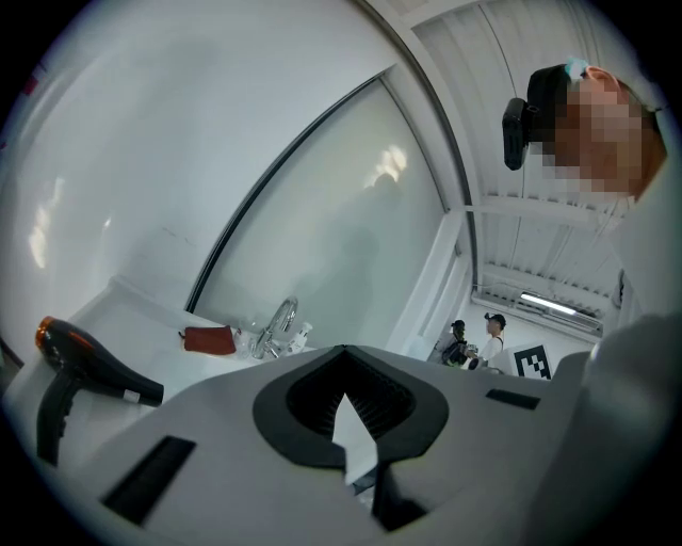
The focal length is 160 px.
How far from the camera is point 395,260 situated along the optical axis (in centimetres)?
134.8

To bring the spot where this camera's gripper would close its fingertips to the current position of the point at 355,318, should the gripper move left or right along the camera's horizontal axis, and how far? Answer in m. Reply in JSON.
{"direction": "right", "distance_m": 0.091}

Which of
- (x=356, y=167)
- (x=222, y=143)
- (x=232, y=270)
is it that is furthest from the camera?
(x=356, y=167)

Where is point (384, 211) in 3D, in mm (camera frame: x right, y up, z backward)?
(311, 436, -1130)

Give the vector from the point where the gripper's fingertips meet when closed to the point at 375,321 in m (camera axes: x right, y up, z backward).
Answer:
(0.283, -0.390, -1.232)

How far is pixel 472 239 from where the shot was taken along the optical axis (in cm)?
243.7

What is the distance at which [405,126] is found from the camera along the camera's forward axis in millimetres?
1110

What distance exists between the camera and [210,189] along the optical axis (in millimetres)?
377

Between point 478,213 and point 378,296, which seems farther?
point 478,213

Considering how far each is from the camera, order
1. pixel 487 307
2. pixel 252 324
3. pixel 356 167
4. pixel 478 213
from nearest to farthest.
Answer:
pixel 252 324
pixel 356 167
pixel 478 213
pixel 487 307

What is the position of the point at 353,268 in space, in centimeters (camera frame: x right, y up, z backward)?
(7.3, 1.5, -105.0)

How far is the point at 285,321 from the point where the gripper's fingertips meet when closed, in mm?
351

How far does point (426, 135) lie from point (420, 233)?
1008 millimetres

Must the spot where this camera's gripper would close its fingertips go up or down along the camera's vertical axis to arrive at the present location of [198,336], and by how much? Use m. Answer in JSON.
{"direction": "down", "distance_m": 0.144}

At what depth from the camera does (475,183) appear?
57.68 inches

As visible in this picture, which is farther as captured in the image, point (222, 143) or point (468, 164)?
point (468, 164)

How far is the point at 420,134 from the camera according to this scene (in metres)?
1.229

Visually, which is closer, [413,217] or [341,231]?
[341,231]

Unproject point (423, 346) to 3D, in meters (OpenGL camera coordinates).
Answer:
(1.211, -1.126, -2.114)

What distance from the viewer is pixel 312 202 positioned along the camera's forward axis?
2.568 feet

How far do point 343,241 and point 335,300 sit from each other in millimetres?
372

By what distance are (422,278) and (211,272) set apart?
186.6 centimetres

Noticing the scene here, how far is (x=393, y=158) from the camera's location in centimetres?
109.3

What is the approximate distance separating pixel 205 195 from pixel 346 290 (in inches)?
35.13

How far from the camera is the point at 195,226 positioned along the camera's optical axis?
37.5 cm

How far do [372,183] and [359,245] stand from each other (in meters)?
0.438

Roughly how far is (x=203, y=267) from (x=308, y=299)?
56.1 cm
